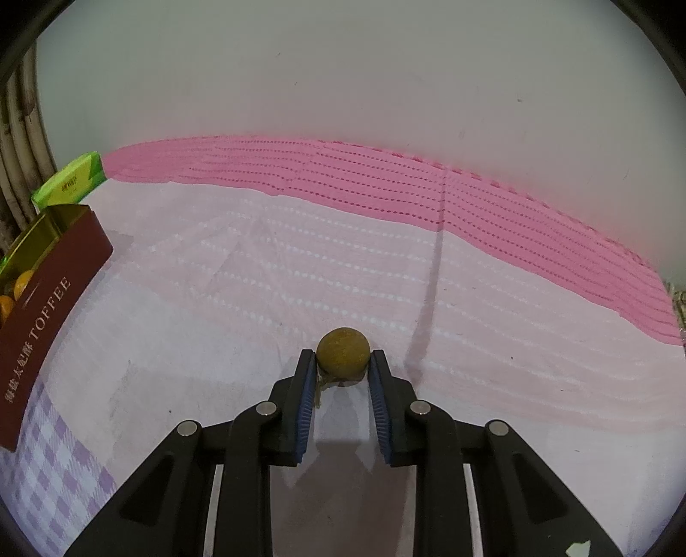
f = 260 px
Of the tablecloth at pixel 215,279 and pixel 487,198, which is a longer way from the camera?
Pixel 487,198.
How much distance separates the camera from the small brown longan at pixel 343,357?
11.2 centimeters.
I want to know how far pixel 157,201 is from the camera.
22.2 centimeters.
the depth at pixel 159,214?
20.8 centimeters.
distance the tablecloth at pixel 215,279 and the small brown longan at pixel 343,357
10.4 centimeters.
